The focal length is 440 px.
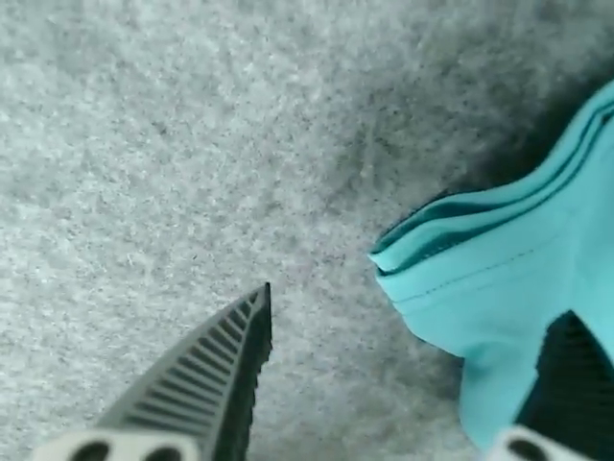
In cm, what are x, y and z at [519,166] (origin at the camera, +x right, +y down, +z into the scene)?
(6.4, -1.8, 12.7)

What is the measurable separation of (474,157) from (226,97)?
0.072m

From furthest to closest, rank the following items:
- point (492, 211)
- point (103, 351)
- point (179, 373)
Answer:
point (103, 351) > point (492, 211) > point (179, 373)

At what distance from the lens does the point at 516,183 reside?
125 mm

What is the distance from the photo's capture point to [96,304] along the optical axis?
0.572 feet

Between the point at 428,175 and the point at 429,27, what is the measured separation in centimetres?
4.1

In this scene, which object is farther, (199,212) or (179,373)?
(199,212)

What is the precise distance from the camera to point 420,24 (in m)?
0.105

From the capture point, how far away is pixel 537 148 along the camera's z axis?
0.404ft

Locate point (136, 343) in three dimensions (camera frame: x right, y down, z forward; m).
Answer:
(-0.067, 0.048, 0.183)

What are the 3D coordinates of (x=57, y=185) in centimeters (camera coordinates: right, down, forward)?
(-7.8, -1.4, 14.2)

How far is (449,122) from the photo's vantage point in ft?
0.392

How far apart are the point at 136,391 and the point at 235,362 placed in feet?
0.069

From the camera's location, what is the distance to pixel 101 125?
0.128m

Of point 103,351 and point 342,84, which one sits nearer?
point 342,84

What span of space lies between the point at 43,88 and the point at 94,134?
0.017 meters

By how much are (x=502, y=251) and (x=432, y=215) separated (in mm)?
25

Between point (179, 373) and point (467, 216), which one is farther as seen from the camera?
point (467, 216)

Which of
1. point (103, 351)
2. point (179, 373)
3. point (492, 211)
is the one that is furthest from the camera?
point (103, 351)

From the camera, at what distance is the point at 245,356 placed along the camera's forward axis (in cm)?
10.3

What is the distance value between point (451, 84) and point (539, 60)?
22 mm

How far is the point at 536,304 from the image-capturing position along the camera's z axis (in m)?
0.151

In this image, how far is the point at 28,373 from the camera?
0.657ft
